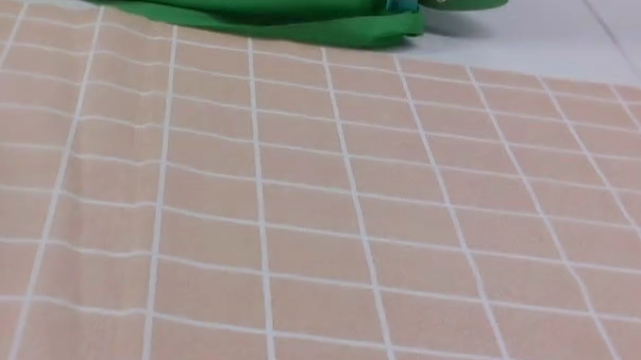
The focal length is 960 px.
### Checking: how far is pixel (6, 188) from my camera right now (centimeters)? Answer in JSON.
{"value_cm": 41.2}

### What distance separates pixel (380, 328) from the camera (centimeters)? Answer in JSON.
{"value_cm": 38.0}

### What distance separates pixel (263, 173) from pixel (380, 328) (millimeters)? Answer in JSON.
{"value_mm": 120}

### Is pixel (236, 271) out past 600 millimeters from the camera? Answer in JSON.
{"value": false}

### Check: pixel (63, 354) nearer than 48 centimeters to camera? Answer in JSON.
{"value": true}

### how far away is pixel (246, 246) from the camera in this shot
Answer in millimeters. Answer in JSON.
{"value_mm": 412}

